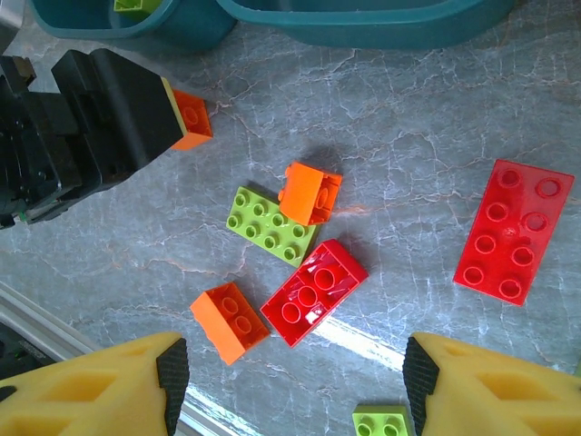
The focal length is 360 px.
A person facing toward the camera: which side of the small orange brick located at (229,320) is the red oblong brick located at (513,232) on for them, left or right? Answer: left
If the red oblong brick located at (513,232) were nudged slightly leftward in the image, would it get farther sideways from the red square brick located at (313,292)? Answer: no
